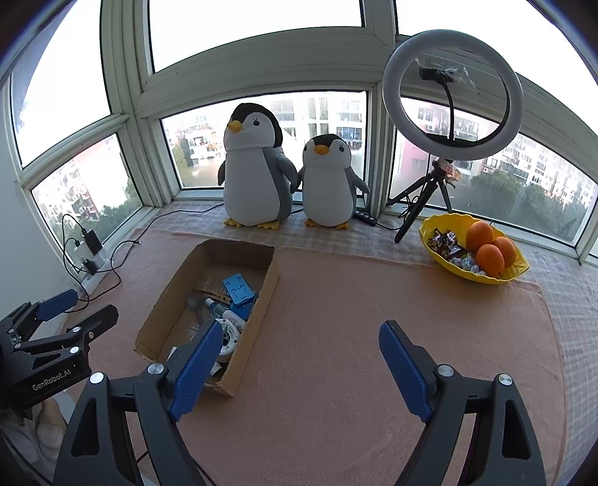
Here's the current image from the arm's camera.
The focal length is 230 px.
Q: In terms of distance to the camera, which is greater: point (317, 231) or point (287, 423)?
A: point (317, 231)
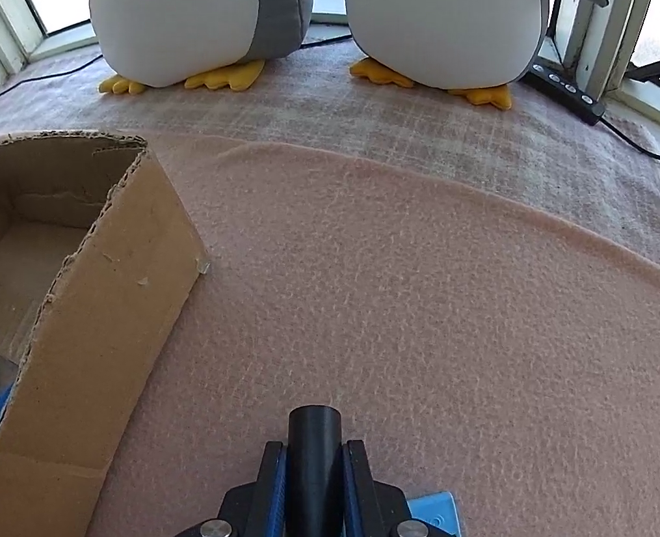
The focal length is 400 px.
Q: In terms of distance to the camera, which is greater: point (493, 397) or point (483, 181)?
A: point (483, 181)
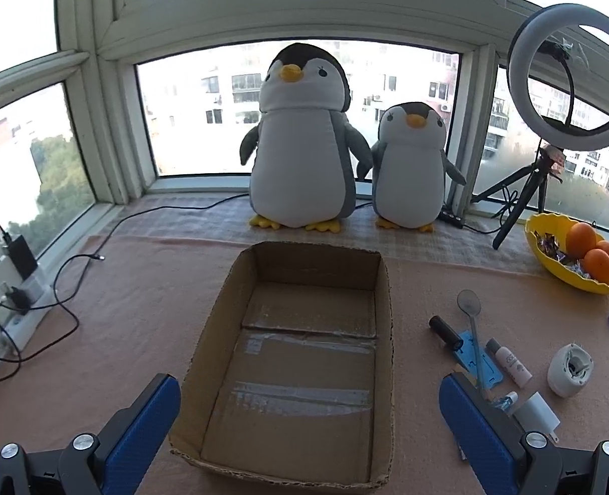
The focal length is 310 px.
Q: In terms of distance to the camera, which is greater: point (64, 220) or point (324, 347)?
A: point (64, 220)
